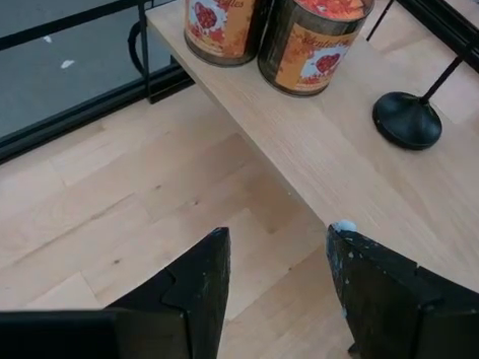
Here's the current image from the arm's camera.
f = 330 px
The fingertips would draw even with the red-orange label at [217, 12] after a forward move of 19.6 centimeters.
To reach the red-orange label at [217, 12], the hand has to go left.
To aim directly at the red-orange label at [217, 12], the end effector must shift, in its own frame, up.
